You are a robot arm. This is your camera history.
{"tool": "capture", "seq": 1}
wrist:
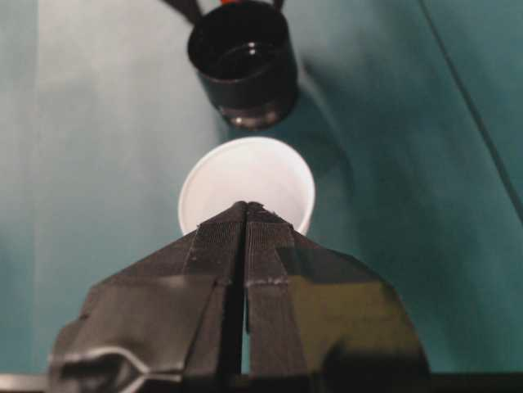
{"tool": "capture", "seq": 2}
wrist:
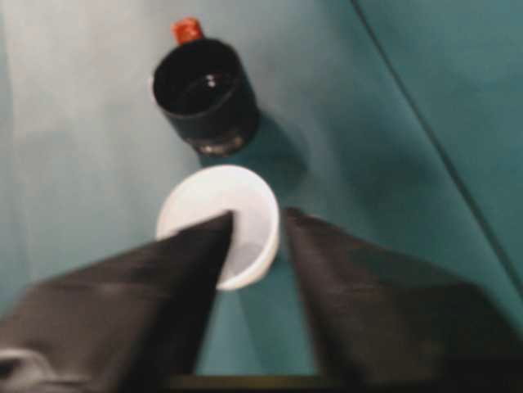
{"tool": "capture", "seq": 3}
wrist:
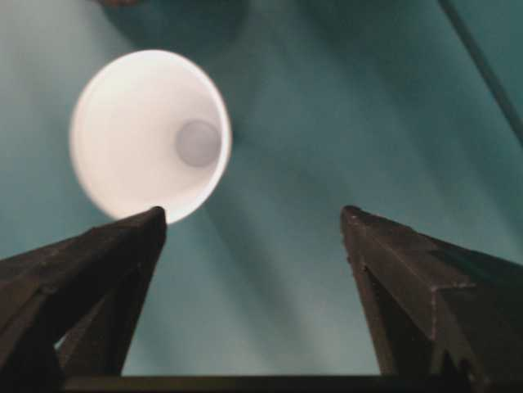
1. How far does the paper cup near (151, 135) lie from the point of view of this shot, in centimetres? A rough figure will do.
29 centimetres
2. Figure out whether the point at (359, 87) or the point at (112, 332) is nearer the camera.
The point at (112, 332)
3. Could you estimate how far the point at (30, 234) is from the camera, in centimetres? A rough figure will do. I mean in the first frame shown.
38 centimetres
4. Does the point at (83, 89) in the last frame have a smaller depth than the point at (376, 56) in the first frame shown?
Yes
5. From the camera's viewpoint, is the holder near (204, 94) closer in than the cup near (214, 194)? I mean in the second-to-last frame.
No
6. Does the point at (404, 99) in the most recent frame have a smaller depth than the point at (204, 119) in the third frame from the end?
Yes
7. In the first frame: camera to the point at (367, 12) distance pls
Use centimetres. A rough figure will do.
41 centimetres
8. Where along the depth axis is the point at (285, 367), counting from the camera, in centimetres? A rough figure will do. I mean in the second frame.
34 centimetres
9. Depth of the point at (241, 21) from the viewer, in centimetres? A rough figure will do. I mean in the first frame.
37 centimetres
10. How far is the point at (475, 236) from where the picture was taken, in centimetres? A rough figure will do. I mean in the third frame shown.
29 centimetres
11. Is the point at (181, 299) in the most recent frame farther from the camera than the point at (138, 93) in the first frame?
No
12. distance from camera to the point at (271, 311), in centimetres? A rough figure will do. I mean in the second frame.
35 centimetres
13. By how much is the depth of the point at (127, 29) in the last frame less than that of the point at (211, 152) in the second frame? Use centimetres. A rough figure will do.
10 centimetres
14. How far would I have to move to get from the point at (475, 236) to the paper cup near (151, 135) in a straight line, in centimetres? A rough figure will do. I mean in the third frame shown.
19 centimetres
